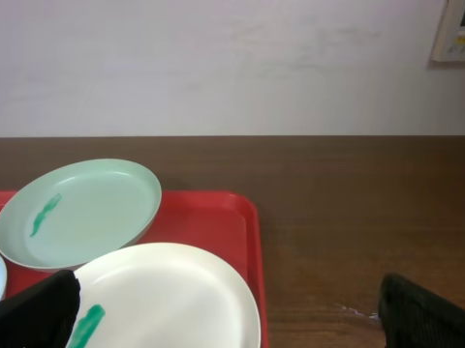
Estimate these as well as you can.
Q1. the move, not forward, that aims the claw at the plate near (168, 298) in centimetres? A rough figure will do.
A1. Left: 5 cm, down: 15 cm.

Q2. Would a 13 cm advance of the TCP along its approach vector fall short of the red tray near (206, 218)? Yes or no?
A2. Yes.

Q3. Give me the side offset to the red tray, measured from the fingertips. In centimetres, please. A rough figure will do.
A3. Left: 3 cm.

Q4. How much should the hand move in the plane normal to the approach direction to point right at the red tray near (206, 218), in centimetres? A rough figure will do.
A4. Left: 3 cm, down: 14 cm.

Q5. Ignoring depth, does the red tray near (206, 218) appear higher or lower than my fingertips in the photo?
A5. Higher.

